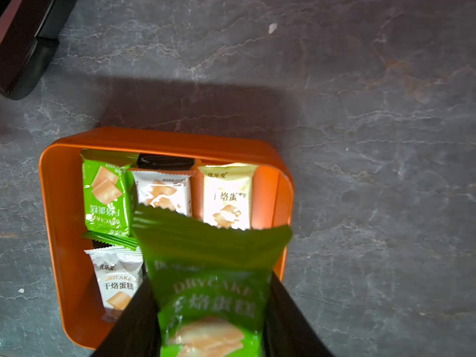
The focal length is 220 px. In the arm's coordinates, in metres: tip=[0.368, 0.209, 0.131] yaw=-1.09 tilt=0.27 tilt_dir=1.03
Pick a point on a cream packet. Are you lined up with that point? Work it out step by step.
Cream packet: at (226, 178)
Going straight down, the gripper lands at: (209, 281)
Error right in the picture: about -0.001 m
Error up in the picture: about 0.009 m
Picture right, in the arm's axes = (cos(yaw), sin(yaw)) = (cos(-1.09), sin(-1.09)) = (0.462, -0.887)
Picture up, in the arm's axes = (-sin(yaw), cos(yaw)) = (0.887, 0.462)
Move = error right * picture right + error up * picture up = -0.001 * (0.462, -0.887) + 0.009 * (0.887, 0.462) = (0.008, 0.005) m
Goal = tip + move = (0.368, 0.209) + (0.008, 0.005) = (0.376, 0.214) m
Distance to move = sqrt(0.008^2 + 0.005^2) = 0.009 m
Lined up (within 0.02 m)? 0.009 < 0.02, so yes
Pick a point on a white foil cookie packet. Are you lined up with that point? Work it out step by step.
White foil cookie packet: at (116, 262)
Going straight down, the gripper lands at: (209, 281)
Error right in the picture: about -0.104 m
Error up in the picture: about -0.072 m (measured in the arm's xy plane; from this camera angle, the point appears above the landing spot)
Picture right, in the arm's axes = (cos(yaw), sin(yaw)) = (cos(-1.09), sin(-1.09)) = (0.462, -0.887)
Picture up, in the arm's axes = (-sin(yaw), cos(yaw)) = (0.887, 0.462)
Move = error right * picture right + error up * picture up = -0.104 * (0.462, -0.887) + (-0.072) * (0.887, 0.462) = (-0.112, 0.059) m
Goal = tip + move = (0.368, 0.209) + (-0.112, 0.059) = (0.256, 0.268) m
Distance to move = sqrt((-0.112)^2 + 0.059^2) = 0.127 m
Lined up (within 0.02 m)? 0.127 >= 0.02, so no
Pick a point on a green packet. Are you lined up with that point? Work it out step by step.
Green packet: at (110, 195)
Going straight down, the gripper lands at: (209, 281)
Error right in the picture: about -0.099 m
Error up in the picture: about -0.005 m (measured in the arm's xy plane; from this camera angle, the point appears above the landing spot)
Picture right, in the arm's axes = (cos(yaw), sin(yaw)) = (cos(-1.09), sin(-1.09)) = (0.462, -0.887)
Picture up, in the arm's axes = (-sin(yaw), cos(yaw)) = (0.887, 0.462)
Move = error right * picture right + error up * picture up = -0.099 * (0.462, -0.887) + (-0.005) * (0.887, 0.462) = (-0.050, 0.086) m
Goal = tip + move = (0.368, 0.209) + (-0.050, 0.086) = (0.318, 0.295) m
Distance to move = sqrt((-0.050)^2 + 0.086^2) = 0.099 m
Lined up (within 0.02 m)? 0.099 >= 0.02, so no
